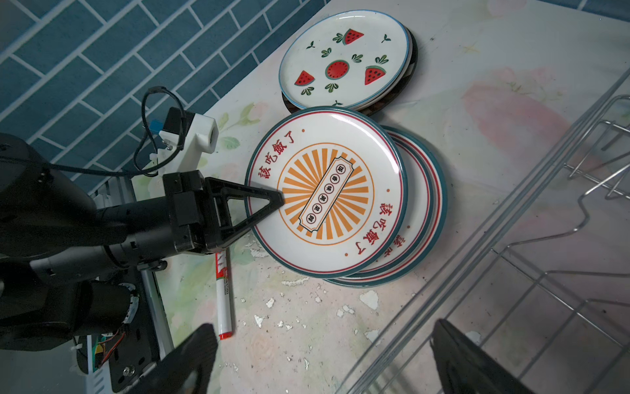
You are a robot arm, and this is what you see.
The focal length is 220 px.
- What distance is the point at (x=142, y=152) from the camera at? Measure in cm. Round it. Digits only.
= 51
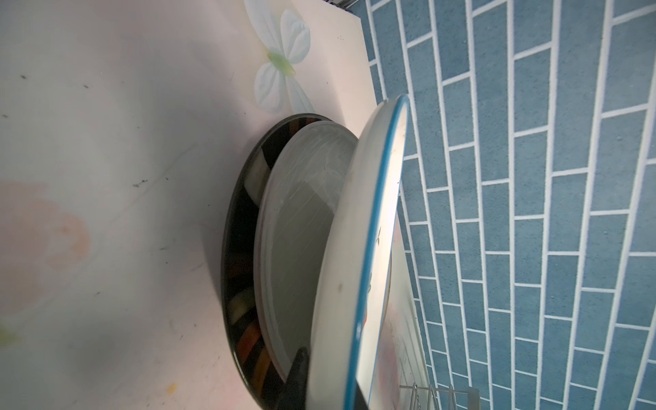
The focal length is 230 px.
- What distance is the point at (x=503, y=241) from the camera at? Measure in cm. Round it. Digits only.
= 39
